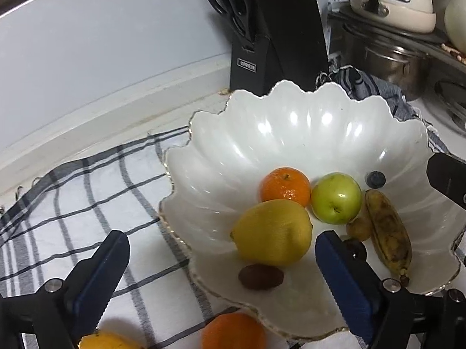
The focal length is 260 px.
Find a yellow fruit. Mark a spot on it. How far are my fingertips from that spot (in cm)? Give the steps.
Where the fingertips would meet: at (221, 230), depth ≈ 13.1 cm
Yellow fruit: at (272, 234), depth ≈ 17.9 cm
Forward = object depth − fingertip depth = 17.9 − 13.1 = 4.8 cm
Right of the fingertips ≈ 3.7 cm
Down from the fingertips ≈ 1.7 cm
Total distance = √(forward² + right² + down²) = √(4.8² + 3.7² + 1.7²) = 6.3 cm
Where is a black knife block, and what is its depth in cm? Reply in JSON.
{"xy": [288, 48], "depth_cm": 32.9}
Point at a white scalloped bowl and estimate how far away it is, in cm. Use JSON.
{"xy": [319, 133], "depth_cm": 30.3}
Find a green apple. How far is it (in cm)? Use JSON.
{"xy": [337, 193], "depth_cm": 20.4}
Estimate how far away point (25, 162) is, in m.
0.321
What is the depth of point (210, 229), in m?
0.219
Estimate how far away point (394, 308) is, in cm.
5.5
